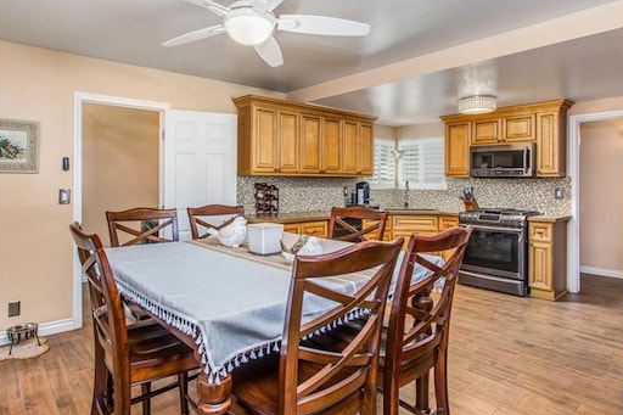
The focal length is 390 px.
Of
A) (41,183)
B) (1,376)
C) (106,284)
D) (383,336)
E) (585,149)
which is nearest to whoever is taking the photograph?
(106,284)

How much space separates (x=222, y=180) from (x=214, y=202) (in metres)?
0.25

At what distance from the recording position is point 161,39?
2.89 m

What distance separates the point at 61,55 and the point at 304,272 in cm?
327

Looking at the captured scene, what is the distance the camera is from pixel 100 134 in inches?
189

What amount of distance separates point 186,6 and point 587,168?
5695 millimetres

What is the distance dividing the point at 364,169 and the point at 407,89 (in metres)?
1.62

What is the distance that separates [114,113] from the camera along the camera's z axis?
16.0ft

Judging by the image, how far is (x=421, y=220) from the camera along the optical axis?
539 centimetres

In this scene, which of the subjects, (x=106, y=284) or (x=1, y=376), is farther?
(x=1, y=376)

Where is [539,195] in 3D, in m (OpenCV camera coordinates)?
(2.81, -0.16, 5.05)

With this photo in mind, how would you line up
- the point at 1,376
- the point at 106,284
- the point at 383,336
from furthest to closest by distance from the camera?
the point at 1,376 → the point at 383,336 → the point at 106,284

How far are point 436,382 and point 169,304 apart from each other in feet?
3.94

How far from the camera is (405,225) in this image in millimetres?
5453

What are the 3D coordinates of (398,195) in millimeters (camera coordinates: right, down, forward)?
(1427, -211, 6589)

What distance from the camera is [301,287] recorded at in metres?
1.05

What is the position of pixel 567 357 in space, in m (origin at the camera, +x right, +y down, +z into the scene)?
(1.85, 1.08, 3.03)

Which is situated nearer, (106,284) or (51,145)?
(106,284)

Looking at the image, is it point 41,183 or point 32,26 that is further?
point 41,183

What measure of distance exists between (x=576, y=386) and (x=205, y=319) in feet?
8.38

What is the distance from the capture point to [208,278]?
5.22 ft

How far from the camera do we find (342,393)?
1.30 m

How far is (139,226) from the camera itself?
5.10 metres
